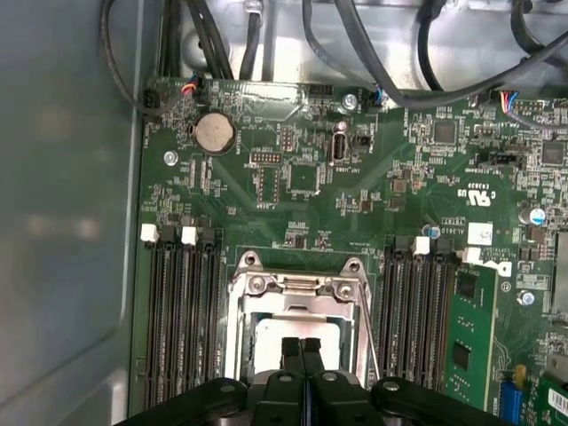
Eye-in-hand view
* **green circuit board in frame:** yes
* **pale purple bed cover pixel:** not in the image
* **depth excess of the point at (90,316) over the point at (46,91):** 3.6 cm
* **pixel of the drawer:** not found
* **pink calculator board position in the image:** pink calculator board not visible
